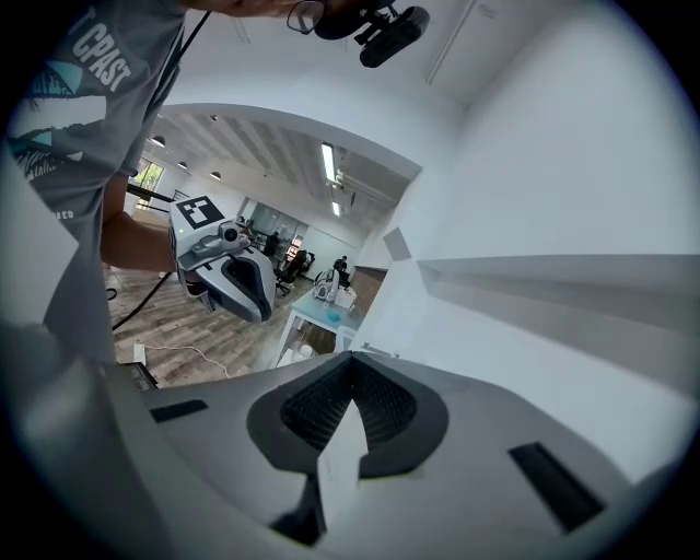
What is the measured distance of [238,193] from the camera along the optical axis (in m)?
4.356

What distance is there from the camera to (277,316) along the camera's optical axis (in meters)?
2.635

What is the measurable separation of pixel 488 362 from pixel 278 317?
2.833 meters

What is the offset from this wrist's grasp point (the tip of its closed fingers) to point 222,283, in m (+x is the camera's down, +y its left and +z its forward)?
(-0.046, 0.141, 0.053)

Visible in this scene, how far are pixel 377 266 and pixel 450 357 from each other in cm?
163.6

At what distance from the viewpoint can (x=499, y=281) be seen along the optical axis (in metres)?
0.494

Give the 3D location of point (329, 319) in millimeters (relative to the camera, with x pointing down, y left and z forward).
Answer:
(404, 228, 1548)

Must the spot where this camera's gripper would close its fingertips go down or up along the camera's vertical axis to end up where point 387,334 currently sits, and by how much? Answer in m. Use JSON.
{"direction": "down", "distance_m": 0.284}

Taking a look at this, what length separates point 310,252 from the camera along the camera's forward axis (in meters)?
4.809

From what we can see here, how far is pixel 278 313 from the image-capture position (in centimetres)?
278.3

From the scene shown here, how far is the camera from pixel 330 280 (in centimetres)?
202.6

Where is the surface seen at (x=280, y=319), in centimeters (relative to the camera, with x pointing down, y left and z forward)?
(70.8, 122.2, 260.4)

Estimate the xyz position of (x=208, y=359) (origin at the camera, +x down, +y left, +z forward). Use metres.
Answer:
(0.739, 1.313, 1.128)

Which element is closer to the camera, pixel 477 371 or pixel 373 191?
pixel 477 371

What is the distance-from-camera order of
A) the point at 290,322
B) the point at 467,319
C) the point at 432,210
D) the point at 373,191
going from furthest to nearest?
the point at 373,191
the point at 290,322
the point at 432,210
the point at 467,319

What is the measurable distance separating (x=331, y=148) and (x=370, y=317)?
100.73 inches

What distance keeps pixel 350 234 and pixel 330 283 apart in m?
3.191

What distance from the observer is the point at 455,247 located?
0.603 metres

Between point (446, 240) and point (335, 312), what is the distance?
1426mm

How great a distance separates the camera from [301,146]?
120.25 inches

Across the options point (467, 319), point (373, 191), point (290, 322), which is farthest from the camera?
point (373, 191)

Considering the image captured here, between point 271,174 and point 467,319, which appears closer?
point 467,319

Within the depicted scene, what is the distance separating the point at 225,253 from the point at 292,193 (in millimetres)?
5394

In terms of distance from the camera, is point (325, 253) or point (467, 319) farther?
point (325, 253)

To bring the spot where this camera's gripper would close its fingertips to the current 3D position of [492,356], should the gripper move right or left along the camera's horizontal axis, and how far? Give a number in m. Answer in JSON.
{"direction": "right", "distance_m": 0.443}

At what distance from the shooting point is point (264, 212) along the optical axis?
468.9 cm

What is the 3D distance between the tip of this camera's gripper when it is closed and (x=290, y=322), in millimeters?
1479
